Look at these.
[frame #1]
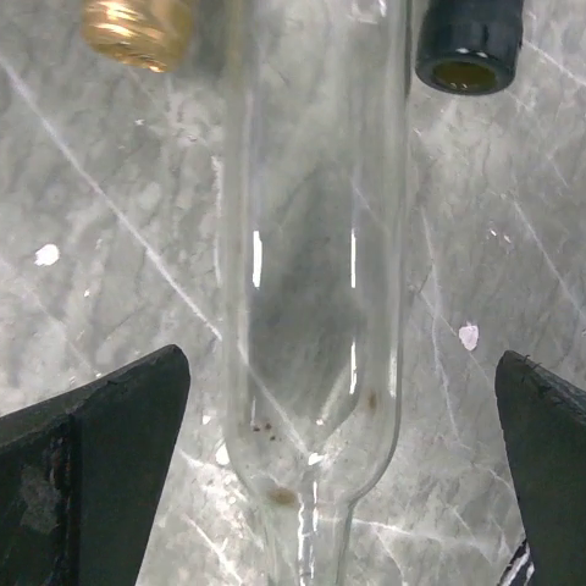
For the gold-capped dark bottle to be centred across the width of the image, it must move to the right.
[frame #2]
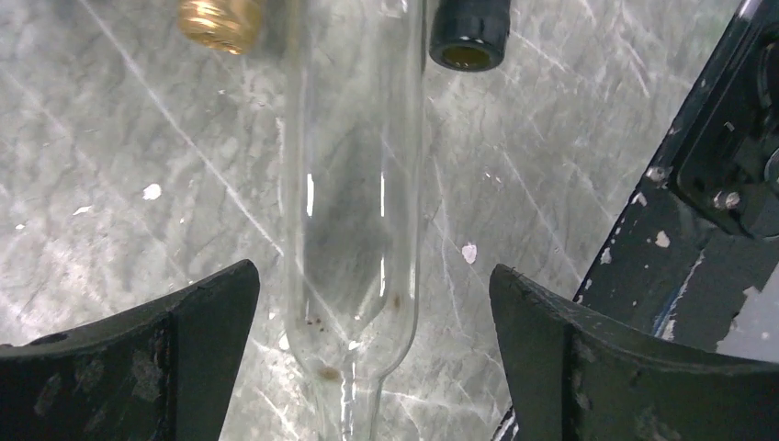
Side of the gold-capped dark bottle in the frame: left.
